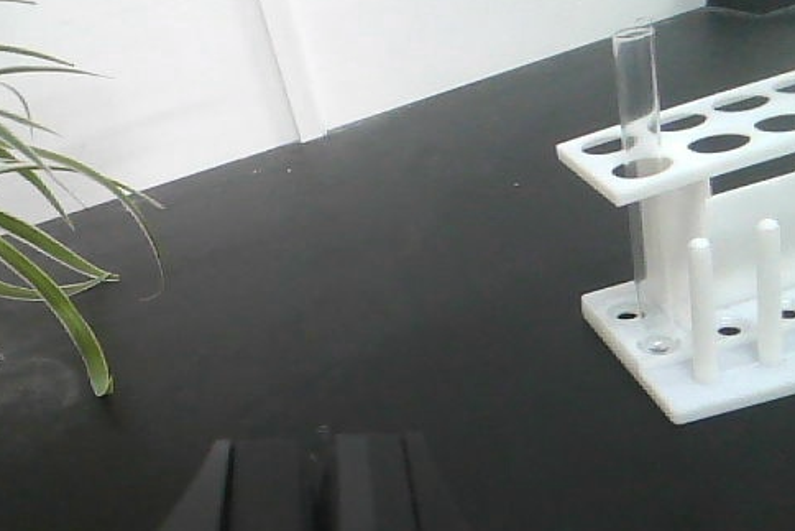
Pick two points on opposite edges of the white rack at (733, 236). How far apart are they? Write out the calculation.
True size ≈ 13.7 cm
Edges: (697, 101), (777, 396)
Apparent size = √((777 − 697)² + (396 − 101)²) = 306 px
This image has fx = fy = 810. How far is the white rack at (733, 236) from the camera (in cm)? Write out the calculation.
Depth = focal length × true size ÷ apparent size = 810 × 13.7 ÷ 306 = 36.3 cm
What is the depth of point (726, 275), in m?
0.356
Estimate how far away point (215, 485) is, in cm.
10.4
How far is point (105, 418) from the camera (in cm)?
45.7
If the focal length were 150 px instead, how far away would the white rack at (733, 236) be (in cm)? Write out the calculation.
Depth = focal length × true size ÷ apparent size = 150 × 13.7 ÷ 306 = 6.7 cm
